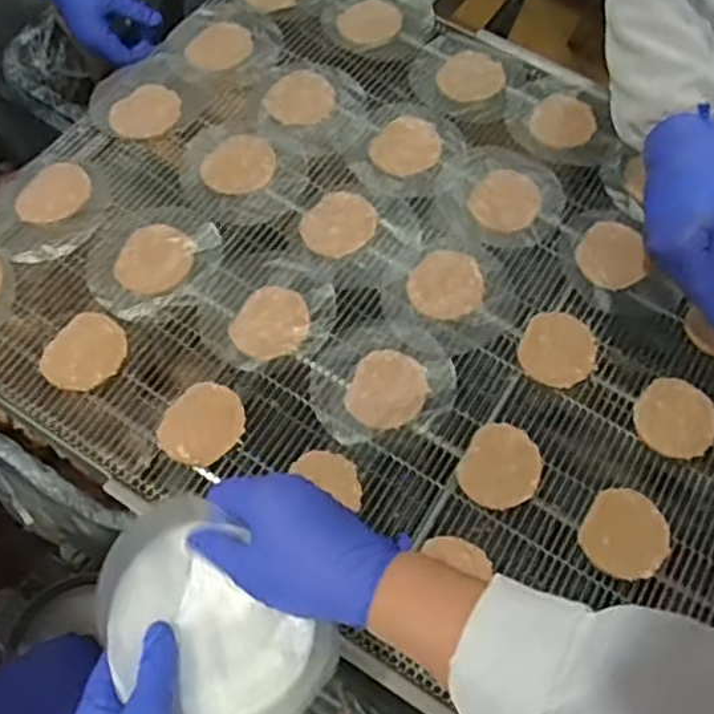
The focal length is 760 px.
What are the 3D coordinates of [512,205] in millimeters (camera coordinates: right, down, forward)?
(150, -146, 731)

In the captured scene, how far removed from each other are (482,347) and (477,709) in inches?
13.59

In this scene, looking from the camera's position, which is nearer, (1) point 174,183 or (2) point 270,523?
(2) point 270,523

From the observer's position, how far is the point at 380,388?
0.64 m

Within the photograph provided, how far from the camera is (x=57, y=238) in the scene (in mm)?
685

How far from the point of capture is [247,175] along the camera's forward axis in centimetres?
73.5

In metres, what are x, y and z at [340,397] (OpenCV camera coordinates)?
(-0.014, 0.034, 0.639)

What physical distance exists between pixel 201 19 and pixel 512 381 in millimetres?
526

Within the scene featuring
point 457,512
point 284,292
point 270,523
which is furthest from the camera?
point 284,292

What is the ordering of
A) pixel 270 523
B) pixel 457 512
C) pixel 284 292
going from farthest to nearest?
1. pixel 284 292
2. pixel 457 512
3. pixel 270 523

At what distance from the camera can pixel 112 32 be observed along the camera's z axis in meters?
0.84

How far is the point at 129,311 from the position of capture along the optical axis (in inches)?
26.00

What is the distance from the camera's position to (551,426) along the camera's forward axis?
2.100ft

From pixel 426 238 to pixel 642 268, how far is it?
201 millimetres

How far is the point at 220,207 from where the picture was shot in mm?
717

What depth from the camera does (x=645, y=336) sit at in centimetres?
68.5

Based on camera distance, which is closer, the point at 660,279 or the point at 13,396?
the point at 13,396

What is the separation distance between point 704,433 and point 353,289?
32.3 cm

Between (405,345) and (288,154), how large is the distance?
0.24 m

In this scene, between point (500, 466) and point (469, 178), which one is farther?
point (469, 178)

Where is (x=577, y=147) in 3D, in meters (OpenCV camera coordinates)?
(0.222, -0.210, 0.768)

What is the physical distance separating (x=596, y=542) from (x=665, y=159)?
32.0 centimetres

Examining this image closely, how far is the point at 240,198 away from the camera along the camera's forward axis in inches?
28.54
